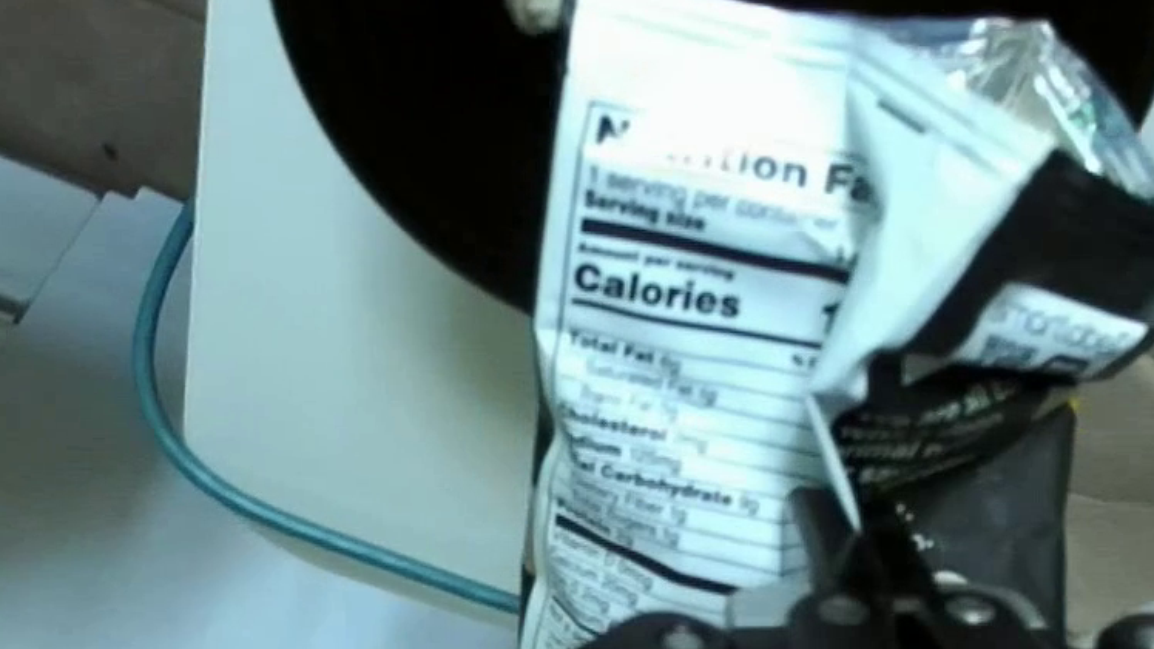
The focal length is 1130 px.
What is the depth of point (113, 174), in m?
1.391
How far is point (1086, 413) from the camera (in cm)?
36.1
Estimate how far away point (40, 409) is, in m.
1.127
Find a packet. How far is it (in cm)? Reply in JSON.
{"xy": [826, 304], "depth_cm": 15.3}
